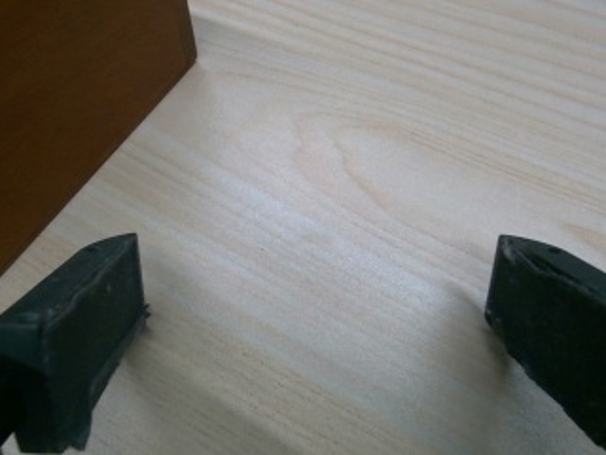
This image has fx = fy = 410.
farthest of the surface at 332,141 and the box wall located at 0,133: the surface at 332,141
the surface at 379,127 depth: 5 inches
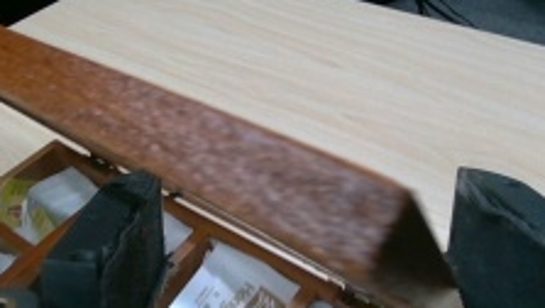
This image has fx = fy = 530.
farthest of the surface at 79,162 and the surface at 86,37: the surface at 86,37
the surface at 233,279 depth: 10 inches
